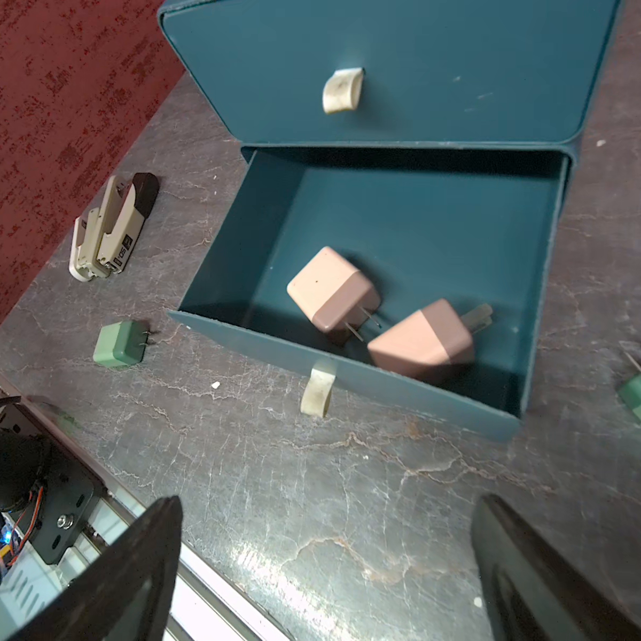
Question: What is the remaining forward travel for the fingers to reach the bottom drawer @ (443, 221)?
Answer: 18 cm

Question: which one closer to gripper, the pinkish beige plug @ (333, 292) or the mint green plug @ (122, 337)?
Answer: the pinkish beige plug

Question: Is the bottom drawer @ (443, 221) on the gripper's line, within 5 cm? Answer yes or no.
Answer: no

